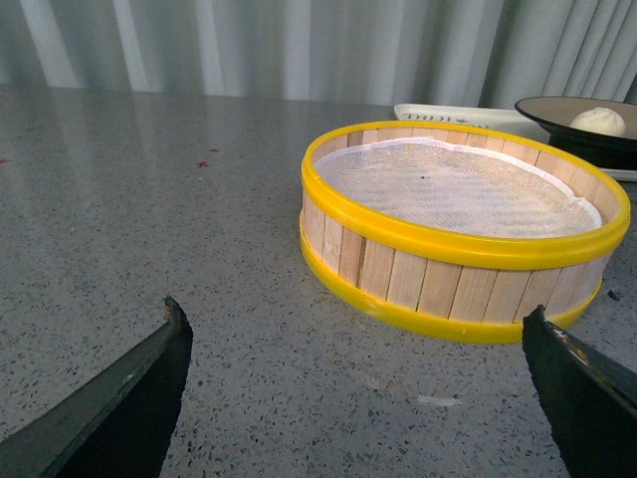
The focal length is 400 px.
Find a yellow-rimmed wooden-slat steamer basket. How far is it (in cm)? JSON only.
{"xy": [436, 283], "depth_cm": 20.7}
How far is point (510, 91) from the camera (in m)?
0.70
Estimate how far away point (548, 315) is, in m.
0.22
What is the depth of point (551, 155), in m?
0.32
